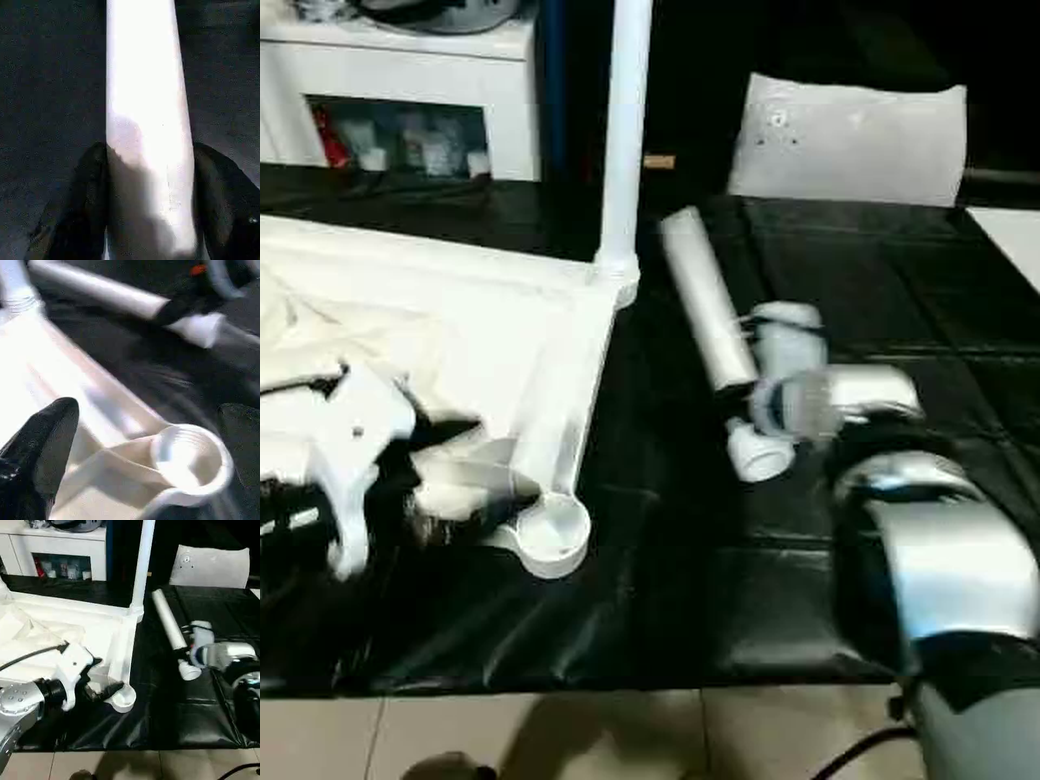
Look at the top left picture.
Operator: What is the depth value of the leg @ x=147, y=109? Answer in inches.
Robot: About 3.5 in from the camera.
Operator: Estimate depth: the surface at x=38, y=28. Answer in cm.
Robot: Estimated at 16.7 cm.
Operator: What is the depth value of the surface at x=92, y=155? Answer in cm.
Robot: About 8.9 cm from the camera.
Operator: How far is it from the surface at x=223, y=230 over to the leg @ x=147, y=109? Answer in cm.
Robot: Around 5.1 cm, point to point.
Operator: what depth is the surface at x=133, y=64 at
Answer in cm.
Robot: Looks like 9.6 cm.
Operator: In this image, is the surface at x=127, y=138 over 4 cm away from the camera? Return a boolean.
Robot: True
